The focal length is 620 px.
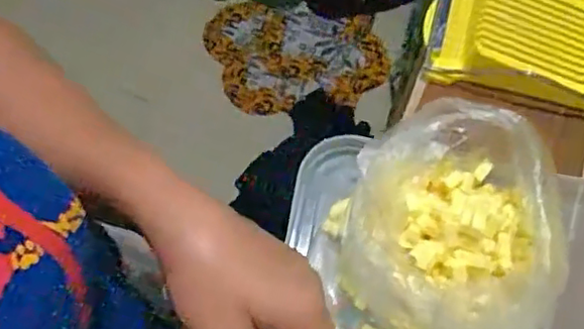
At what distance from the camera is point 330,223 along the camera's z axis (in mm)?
486

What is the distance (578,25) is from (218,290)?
0.446 metres

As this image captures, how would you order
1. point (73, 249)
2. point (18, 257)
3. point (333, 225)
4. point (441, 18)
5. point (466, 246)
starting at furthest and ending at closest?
point (441, 18) > point (333, 225) > point (466, 246) > point (73, 249) > point (18, 257)

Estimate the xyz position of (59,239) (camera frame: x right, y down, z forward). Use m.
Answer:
(-0.104, 0.034, 0.281)

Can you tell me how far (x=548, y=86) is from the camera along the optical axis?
1.685ft

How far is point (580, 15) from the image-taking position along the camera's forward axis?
1.868ft

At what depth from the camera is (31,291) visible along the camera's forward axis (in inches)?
10.23

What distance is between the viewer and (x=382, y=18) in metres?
0.626

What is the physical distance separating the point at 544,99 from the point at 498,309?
8.43 inches

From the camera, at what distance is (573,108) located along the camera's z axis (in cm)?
54.2

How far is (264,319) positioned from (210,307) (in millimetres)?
28

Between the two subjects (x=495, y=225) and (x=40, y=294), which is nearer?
(x=40, y=294)

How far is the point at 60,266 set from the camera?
10.95 inches

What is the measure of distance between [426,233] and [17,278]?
0.891 feet

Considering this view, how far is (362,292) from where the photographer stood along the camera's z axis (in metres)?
0.465

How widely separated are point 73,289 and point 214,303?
2.69 inches

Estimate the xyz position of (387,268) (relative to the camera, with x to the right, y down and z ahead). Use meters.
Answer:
(0.057, 0.062, 0.373)

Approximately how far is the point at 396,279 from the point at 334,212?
0.118 m

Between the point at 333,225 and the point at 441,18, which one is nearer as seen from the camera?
the point at 333,225

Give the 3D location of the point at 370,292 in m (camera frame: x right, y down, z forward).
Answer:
(0.058, 0.094, 0.462)

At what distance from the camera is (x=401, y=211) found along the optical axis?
432 mm

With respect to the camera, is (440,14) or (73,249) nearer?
(73,249)

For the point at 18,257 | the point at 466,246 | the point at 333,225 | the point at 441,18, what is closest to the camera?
the point at 18,257
